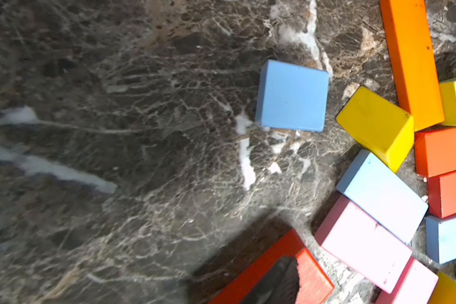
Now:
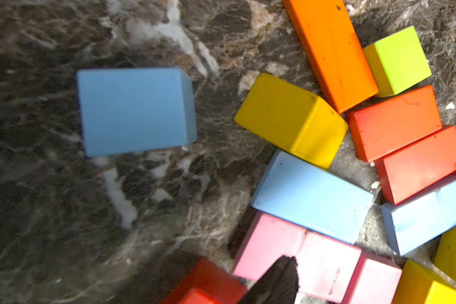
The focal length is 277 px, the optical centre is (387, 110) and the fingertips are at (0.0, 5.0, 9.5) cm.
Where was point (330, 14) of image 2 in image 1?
[421, 51]
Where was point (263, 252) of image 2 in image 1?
[344, 233]
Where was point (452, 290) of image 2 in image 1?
out of view
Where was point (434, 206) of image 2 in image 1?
out of view
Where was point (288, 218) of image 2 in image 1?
[366, 210]
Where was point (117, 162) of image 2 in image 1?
[251, 134]
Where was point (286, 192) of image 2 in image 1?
[368, 188]
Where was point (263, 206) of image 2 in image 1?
[350, 195]
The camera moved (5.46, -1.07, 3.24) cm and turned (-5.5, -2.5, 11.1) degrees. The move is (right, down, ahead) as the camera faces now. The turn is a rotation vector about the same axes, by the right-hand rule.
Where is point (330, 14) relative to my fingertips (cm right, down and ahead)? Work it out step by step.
Same point in image 1: (421, 51)
Lens distortion: small
Without the rotation = (421, 51) rotated by (5.5, 2.5, -11.1) degrees = (419, 15)
Shift in x = 419 - 330 = 89 px
Pixels from centre = 419 - 387 = 32 px
Depth = (focal length · move right - pixels from centre · move ahead) / shift = (277 · 5.46 - 32 · 3.24) / 89 = (1512.42 - 103.68) / 89 = 1408.74 / 89 = 15.8 cm
Right of the camera ≈ -3.2 cm
Down from the camera ≈ -5.1 cm
Offset = (right, down, depth) - fingertips = (-3.2, -5.1, 15.8) - (0.0, 5.0, 9.5) = (-3.2, -10.1, 6.3) cm
Between the fingers? no
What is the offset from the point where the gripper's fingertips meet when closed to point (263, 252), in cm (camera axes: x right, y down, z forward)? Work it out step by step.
Same point in image 1: (344, 233)
Lens distortion: small
Without the rotation = (344, 233) rotated by (5.5, 2.5, -11.1) degrees = (379, 207)
Shift in x = 379 - 263 = 116 px
Pixels from centre = 379 - 387 = -8 px
Depth = (focal length · move right - pixels from centre · move ahead) / shift = (277 · 5.46 - (-8) · 3.24) / 116 = (1512.42 - (-25.92)) / 116 = 1538.34 / 116 = 13.3 cm
Right of the camera ≈ -5.9 cm
Down from the camera ≈ 6.4 cm
Offset = (right, down, depth) - fingertips = (-5.9, 6.4, 13.3) - (0.0, 5.0, 9.5) = (-5.9, 1.4, 3.8) cm
Between the fingers? no
